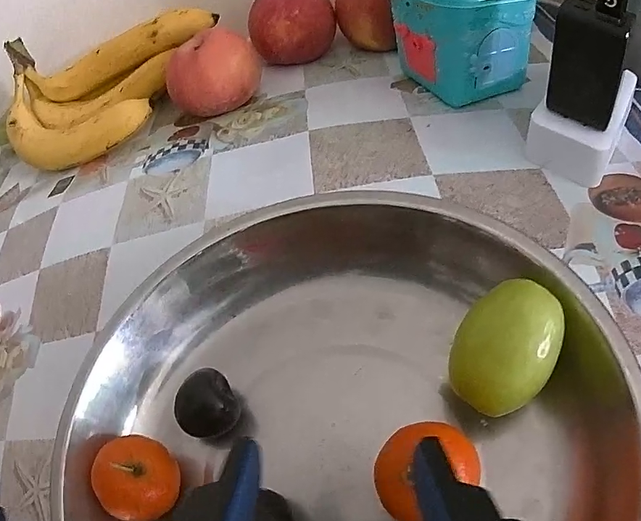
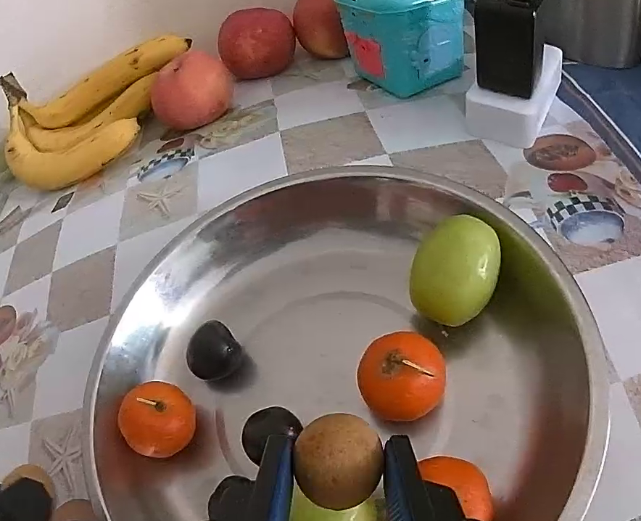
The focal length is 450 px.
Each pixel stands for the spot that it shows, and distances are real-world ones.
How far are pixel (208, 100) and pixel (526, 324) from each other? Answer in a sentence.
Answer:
The distance of pixel (208, 100) from pixel (526, 324) is about 293 mm.
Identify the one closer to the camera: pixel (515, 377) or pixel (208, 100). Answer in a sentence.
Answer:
Of pixel (515, 377) and pixel (208, 100), the camera is closer to pixel (515, 377).
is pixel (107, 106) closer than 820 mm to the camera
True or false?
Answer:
true
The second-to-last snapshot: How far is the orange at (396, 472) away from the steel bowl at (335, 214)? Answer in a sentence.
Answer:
The distance from the orange at (396, 472) to the steel bowl at (335, 214) is 113 mm.
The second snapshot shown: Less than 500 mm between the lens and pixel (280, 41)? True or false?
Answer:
true
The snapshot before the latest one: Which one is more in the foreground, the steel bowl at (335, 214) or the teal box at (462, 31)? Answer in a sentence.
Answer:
Checking the steel bowl at (335, 214) against the teal box at (462, 31), the one with less depth is the steel bowl.
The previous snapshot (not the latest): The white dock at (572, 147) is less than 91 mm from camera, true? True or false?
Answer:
false
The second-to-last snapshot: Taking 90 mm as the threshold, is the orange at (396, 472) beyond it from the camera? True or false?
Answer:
true
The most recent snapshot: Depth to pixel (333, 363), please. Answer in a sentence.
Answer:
Pixel (333, 363) sits 207 mm from the camera.
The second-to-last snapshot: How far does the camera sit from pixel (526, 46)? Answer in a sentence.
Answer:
The depth of pixel (526, 46) is 251 mm.
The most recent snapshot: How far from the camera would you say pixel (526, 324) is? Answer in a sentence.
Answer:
The picture puts pixel (526, 324) at a depth of 183 mm.
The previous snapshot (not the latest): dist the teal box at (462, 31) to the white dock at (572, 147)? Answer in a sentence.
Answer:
The estimated distance from the white dock at (572, 147) to the teal box at (462, 31) is 92 mm.
